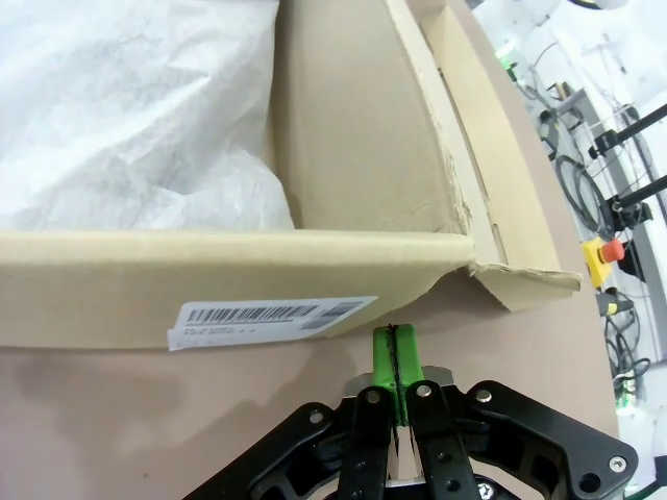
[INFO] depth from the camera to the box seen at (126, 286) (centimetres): 6.4
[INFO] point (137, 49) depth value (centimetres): 10.4
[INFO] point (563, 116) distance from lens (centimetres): 83.0
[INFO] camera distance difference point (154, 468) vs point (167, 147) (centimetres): 2.7
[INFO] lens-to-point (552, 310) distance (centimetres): 30.6
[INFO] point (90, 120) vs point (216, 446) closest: point (90, 120)
